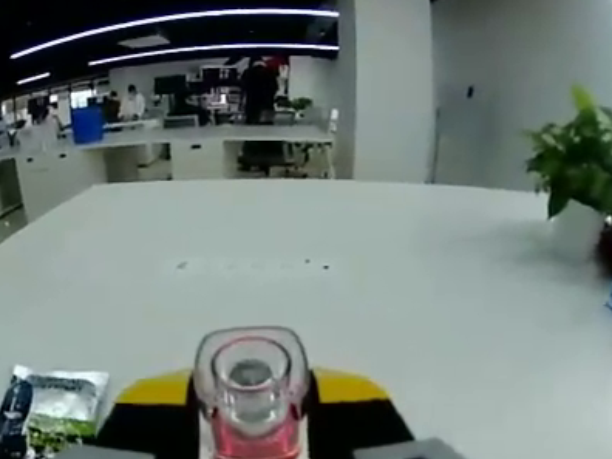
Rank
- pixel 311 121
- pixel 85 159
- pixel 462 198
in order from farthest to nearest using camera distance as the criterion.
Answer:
pixel 311 121, pixel 85 159, pixel 462 198

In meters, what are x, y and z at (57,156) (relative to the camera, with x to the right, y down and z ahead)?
(-1.984, -0.606, 2.018)

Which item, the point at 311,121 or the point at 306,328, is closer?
the point at 306,328

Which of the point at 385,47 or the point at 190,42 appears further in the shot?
the point at 190,42

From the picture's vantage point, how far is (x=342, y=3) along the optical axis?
7.810 ft

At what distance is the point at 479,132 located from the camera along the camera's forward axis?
2.560 metres

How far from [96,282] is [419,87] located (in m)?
2.716

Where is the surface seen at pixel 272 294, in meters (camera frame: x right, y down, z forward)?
(-0.043, 0.087, 0.428)

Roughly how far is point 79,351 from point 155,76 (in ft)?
17.711

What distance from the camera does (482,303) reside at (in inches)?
16.42

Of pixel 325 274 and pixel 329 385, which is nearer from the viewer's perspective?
pixel 329 385

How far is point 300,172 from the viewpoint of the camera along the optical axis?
375.1 cm

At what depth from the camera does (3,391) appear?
19.0 cm

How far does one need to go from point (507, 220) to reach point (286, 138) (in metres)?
1.891

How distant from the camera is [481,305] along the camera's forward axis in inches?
16.31

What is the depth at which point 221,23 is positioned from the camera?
4437 millimetres

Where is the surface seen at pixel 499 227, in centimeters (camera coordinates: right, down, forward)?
(49.5, -0.3, 71.6)

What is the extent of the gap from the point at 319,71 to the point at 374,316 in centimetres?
560.3

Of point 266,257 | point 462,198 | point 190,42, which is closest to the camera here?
point 266,257

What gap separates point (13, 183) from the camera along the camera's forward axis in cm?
248.3

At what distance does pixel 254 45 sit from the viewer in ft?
15.685

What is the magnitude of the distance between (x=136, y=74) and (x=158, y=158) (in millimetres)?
1710

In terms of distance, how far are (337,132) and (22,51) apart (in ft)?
15.662
